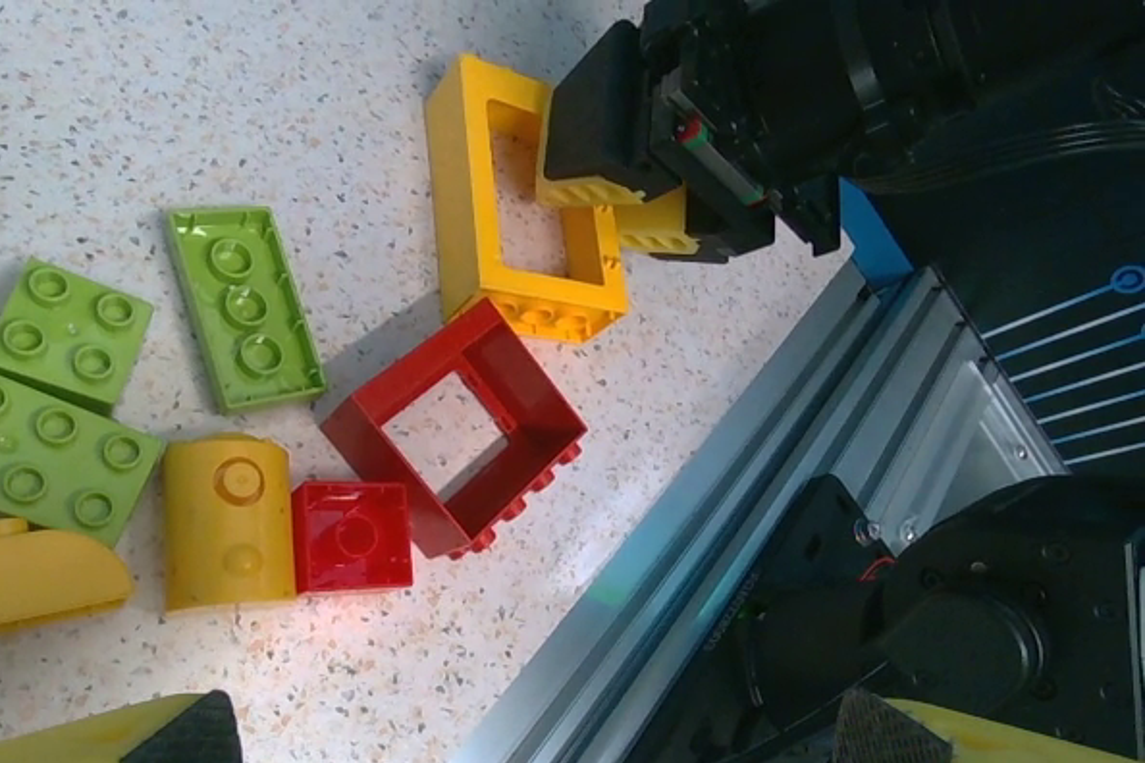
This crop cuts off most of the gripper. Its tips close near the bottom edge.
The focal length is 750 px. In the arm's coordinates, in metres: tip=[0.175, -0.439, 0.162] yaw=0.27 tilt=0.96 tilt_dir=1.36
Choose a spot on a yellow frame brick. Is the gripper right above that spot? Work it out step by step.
Yellow frame brick: at (463, 193)
Going straight down, the gripper lands at: (252, 727)
Error right in the image ≈ 0.044 m
Error up in the image ≈ 0.181 m
Image right, in the arm's axes = (cos(yaw), sin(yaw)) = (cos(0.27), sin(0.27)) = (0.964, 0.267)
Image up, in the arm's axes = (-sin(yaw), cos(yaw)) = (-0.267, 0.964)
Move = error right * image right + error up * image up = 0.044 * (0.964, 0.267) + 0.181 * (-0.267, 0.964) = (-0.006, 0.186) m
New position = tip + move = (0.175, -0.439) + (-0.006, 0.186) = (0.169, -0.253) m
Length of the move = sqrt((-0.006)^2 + 0.186^2) = 0.186 m
Lined up (within 0.02 m)? 0.186 >= 0.02, so no
